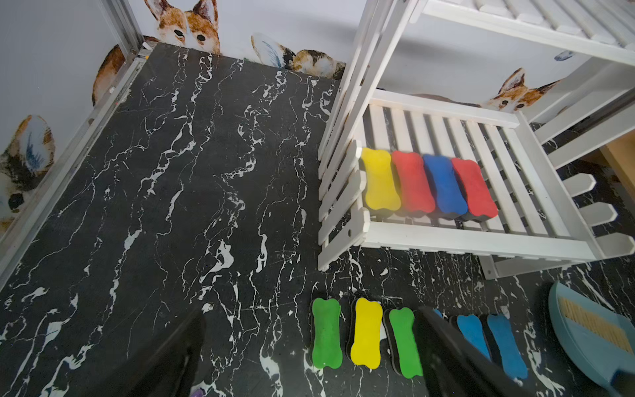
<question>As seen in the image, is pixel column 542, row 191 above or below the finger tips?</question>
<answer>above</answer>
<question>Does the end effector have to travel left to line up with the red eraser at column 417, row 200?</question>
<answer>no</answer>
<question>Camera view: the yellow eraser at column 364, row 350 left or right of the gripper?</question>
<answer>right</answer>
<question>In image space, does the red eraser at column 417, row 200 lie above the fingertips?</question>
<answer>yes</answer>
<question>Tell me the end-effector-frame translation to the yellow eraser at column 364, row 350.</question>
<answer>right by 6.8 cm / down by 20.1 cm / forward by 10.2 cm</answer>
